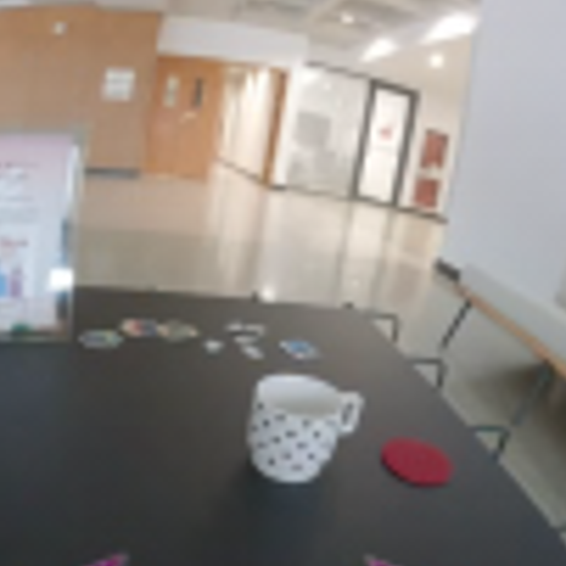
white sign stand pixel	(2,232)
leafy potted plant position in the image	Not visible.
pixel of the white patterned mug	(299,428)
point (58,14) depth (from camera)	630 centimetres.
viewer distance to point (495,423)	152 centimetres.
